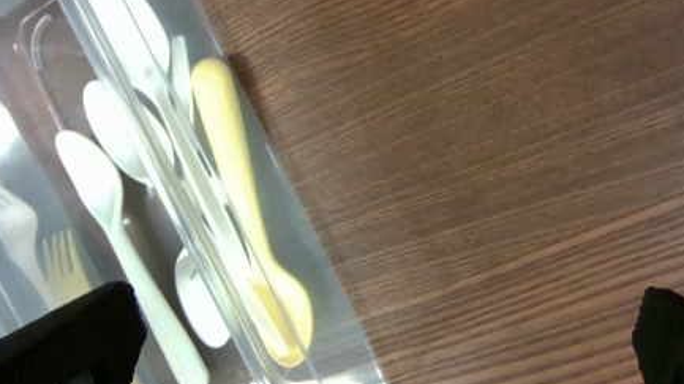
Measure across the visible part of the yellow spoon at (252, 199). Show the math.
Physical size ≈ 15.8 cm
Opposite edges: (212, 59), (299, 363)
Apparent size = √((299 - 212)² + (363 - 59)²) = 316 px
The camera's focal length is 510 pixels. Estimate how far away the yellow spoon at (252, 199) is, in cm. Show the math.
Depth = focal length × physical size / apparent size = 510 × 15.8 / 316 = 25.5 cm
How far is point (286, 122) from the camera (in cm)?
25.9
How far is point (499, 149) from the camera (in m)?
0.24
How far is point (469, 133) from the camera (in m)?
0.24
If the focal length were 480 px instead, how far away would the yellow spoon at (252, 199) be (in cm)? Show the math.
Depth = focal length × physical size / apparent size = 480 × 15.8 / 316 = 24.0 cm
